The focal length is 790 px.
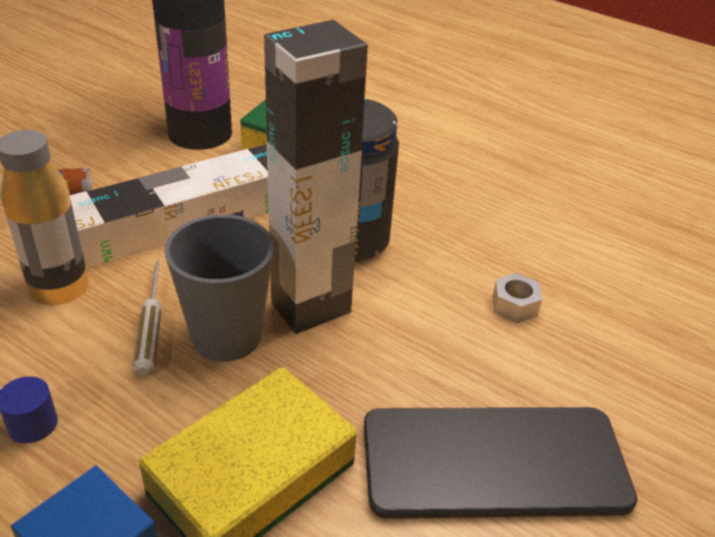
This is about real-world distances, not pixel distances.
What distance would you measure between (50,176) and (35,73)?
1.209ft

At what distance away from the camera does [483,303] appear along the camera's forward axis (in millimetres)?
590

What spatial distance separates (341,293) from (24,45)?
544 mm

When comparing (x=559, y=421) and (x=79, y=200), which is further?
(x=79, y=200)

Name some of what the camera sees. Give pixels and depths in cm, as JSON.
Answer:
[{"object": "sponge", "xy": [249, 460], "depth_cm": 43.5}, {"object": "nut", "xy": [514, 304], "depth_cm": 56.7}, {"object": "box", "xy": [168, 203], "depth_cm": 60.2}, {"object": "cup", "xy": [227, 302], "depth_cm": 48.8}]

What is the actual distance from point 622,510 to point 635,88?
1.821ft

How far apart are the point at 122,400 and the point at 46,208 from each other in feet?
0.440

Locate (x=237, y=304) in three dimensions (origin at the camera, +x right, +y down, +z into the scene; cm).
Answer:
(-7.5, 2.3, 49.3)

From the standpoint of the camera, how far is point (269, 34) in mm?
443

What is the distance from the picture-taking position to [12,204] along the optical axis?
20.12 inches

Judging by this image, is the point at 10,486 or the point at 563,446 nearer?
the point at 10,486

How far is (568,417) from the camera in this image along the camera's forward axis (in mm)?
501

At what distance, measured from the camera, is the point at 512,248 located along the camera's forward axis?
642 mm

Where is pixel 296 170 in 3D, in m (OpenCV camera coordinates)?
(-0.036, -0.058, 0.466)

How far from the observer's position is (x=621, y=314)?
0.589 m

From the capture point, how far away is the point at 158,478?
42.4 centimetres

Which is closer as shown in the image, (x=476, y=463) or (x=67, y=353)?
(x=476, y=463)

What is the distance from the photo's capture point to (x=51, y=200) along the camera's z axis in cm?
51.6
